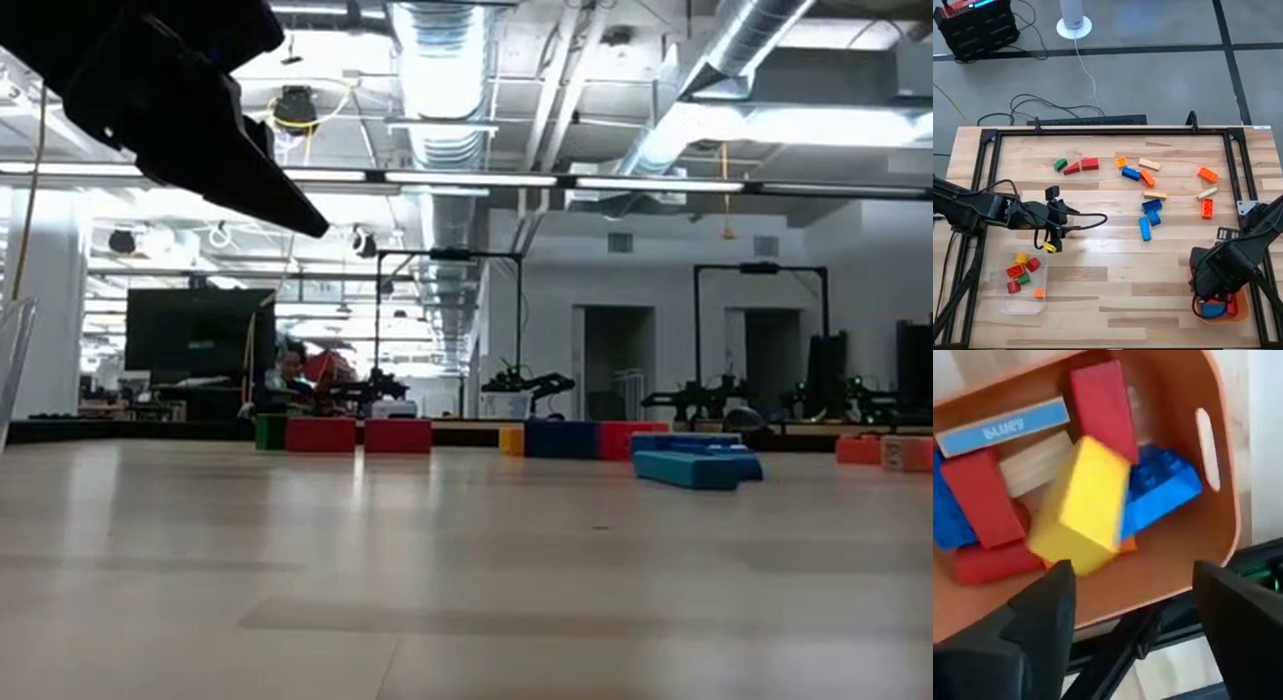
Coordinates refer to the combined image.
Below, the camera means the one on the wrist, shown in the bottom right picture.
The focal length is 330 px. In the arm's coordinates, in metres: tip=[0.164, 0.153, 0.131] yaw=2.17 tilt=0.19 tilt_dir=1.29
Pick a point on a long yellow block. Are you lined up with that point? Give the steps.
Long yellow block: at (1081, 508)
Going straight down, the gripper lands at: (1110, 479)
Gap right in the picture ~ -0.016 m
Gap up in the picture ~ -0.006 m
Picture right, in the arm's axes = (cos(yaw), sin(yaw)) = (cos(2.17), sin(2.17)) = (-0.564, 0.826)
Picture up, in the arm's axes = (-sin(yaw), cos(yaw)) = (-0.826, -0.564)
Move = gap right * picture right + gap up * picture up = -0.016 * (-0.564, 0.826) + (-0.006) * (-0.826, -0.564) = (0.014, -0.010) m
Goal = tip + move = (0.164, 0.153) + (0.014, -0.010) = (0.178, 0.143) m
Distance to move = sqrt(0.014**2 + (-0.010)**2) = 0.017 m
Lined up (within 0.02 m)? 0.017 < 0.02, so yes
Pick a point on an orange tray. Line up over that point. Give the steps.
Orange tray: at (1179, 380)
Going straight down, the gripper lands at: (1110, 479)
Gap right in the picture ~ 0.039 m
Gap up in the picture ~ 0.048 m
Picture right, in the arm's axes = (cos(yaw), sin(yaw)) = (cos(2.17), sin(2.17)) = (-0.564, 0.826)
Picture up, in the arm's axes = (-sin(yaw), cos(yaw)) = (-0.826, -0.564)
Move = gap right * picture right + gap up * picture up = 0.039 * (-0.564, 0.826) + 0.048 * (-0.826, -0.564) = (-0.062, 0.005) m
Goal = tip + move = (0.164, 0.153) + (-0.062, 0.005) = (0.102, 0.158) m
Distance to move = sqrt((-0.062)**2 + 0.005**2) = 0.062 m
Lined up before the move (within 0.02 m)? 0.062 >= 0.02, so no
